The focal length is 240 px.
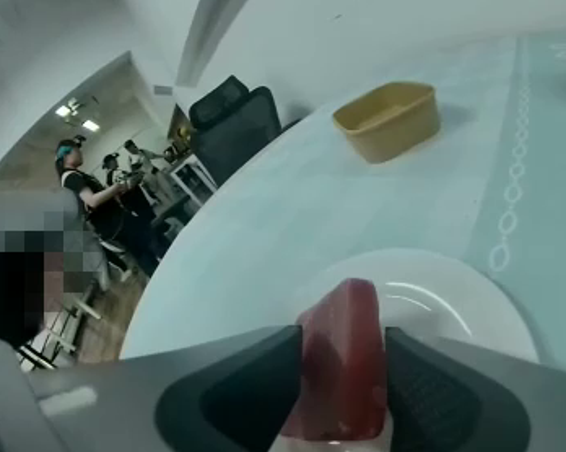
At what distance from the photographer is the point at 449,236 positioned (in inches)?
5.32

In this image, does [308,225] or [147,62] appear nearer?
[308,225]

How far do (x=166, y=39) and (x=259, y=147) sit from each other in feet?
4.808

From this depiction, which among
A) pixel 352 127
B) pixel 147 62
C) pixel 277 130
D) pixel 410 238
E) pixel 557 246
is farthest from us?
pixel 147 62

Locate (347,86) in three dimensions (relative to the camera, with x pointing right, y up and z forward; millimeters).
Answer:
(260, 618, 964)

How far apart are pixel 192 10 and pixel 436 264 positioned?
5.583 ft

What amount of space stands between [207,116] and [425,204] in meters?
1.350

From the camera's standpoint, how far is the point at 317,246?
0.219 meters

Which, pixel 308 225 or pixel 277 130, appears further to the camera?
pixel 277 130

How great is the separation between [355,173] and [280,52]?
1.195m

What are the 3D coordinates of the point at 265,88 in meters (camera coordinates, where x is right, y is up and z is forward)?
(-0.112, 0.695, 1.173)

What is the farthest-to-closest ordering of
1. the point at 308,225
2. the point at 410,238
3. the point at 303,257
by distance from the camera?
the point at 308,225
the point at 303,257
the point at 410,238

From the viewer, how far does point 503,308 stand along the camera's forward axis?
81 mm

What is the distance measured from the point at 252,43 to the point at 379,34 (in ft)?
2.806

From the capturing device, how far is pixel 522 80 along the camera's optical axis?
0.609 feet

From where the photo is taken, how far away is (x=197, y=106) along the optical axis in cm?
125.4

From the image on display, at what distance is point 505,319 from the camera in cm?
7.8

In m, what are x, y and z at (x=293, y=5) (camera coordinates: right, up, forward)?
(-0.009, 0.924, 0.832)

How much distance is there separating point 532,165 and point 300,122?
2.069 ft

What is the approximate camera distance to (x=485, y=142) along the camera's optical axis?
16.6cm

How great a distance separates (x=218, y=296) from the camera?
0.866 ft

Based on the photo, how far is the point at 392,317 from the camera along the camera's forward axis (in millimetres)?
128
